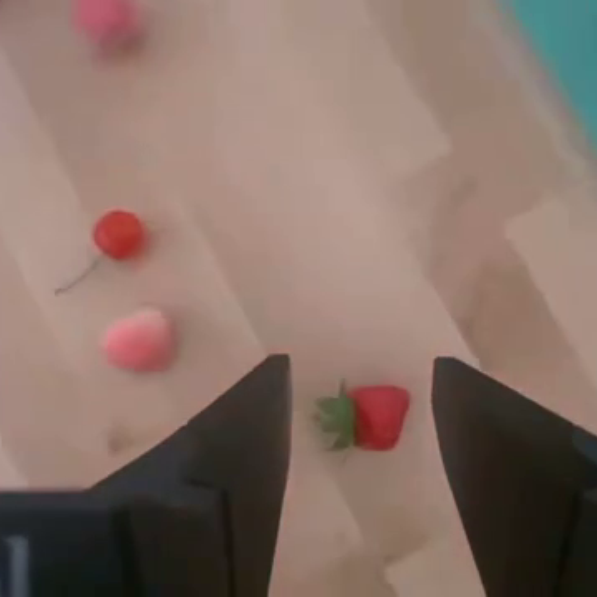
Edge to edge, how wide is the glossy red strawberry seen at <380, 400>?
2.3 centimetres
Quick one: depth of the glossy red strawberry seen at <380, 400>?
25.7 centimetres
